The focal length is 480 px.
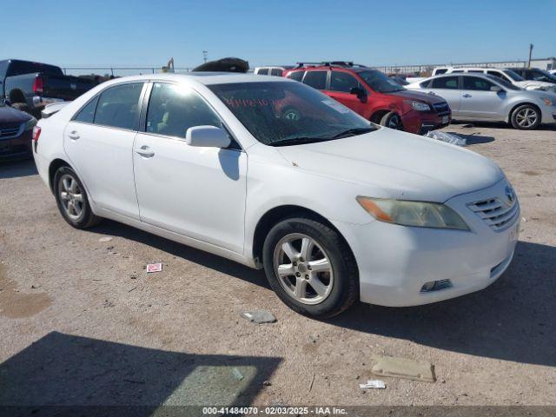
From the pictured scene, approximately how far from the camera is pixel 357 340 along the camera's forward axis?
3139 mm

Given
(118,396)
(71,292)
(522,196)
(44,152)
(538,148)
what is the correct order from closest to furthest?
1. (118,396)
2. (71,292)
3. (44,152)
4. (522,196)
5. (538,148)

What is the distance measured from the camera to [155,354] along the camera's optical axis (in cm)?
301

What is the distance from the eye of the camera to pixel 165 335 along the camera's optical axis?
3215mm

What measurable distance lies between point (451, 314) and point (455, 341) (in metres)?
0.35

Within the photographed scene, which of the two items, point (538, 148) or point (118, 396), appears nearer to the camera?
point (118, 396)

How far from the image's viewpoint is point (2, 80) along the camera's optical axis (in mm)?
13453

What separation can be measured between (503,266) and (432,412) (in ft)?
4.14

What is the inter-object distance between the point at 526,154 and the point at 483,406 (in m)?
7.83

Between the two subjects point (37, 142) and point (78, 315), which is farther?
point (37, 142)

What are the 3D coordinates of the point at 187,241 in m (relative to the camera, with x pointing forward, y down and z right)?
(4.01, 0.28, -0.75)

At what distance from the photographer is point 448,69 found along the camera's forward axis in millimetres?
19141

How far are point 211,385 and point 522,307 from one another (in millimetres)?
2266

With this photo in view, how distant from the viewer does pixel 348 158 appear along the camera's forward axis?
3301 millimetres

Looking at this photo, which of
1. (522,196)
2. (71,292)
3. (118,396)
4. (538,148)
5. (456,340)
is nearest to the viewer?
(118,396)

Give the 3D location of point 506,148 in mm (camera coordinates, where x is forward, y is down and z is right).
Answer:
(9844, -1228, 4654)

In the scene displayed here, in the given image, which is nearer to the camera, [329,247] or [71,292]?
[329,247]

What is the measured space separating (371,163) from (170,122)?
178 centimetres

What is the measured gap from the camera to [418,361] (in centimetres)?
290

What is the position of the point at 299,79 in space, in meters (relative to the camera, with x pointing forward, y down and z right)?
(11.65, -3.10, 0.51)

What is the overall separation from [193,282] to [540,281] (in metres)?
2.78

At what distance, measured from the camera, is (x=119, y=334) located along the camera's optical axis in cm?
325

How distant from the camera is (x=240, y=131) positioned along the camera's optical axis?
11.7ft
